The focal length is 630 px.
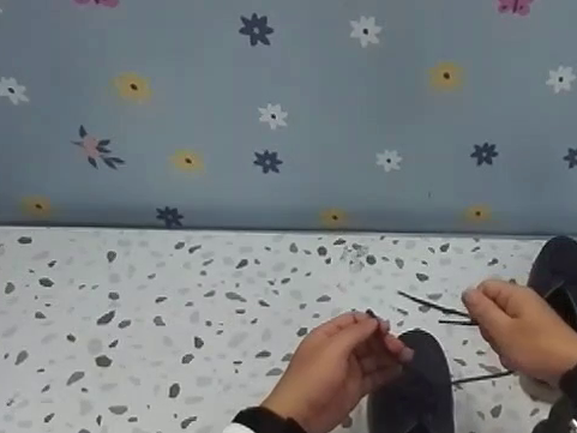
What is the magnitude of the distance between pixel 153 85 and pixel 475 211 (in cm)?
46.4

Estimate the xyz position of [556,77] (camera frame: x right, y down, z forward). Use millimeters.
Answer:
(333, -176, 768)

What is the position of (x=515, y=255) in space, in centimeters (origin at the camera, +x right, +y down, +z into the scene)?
(32.7, 5.2, 87.6)

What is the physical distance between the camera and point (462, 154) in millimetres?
853

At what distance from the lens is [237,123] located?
0.864 meters

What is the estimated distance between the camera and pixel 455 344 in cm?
76.7

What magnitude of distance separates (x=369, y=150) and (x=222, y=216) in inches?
9.69

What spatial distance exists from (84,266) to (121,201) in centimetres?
11.0

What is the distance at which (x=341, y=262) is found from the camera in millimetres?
890

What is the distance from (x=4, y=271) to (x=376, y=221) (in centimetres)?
50.1

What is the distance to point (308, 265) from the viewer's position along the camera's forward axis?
0.890 m

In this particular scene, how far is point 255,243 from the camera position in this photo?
0.925 meters

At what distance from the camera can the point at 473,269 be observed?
86.3 centimetres

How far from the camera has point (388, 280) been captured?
2.820ft

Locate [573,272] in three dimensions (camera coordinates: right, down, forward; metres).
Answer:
(0.357, 0.066, 0.748)

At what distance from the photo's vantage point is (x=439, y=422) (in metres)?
0.605
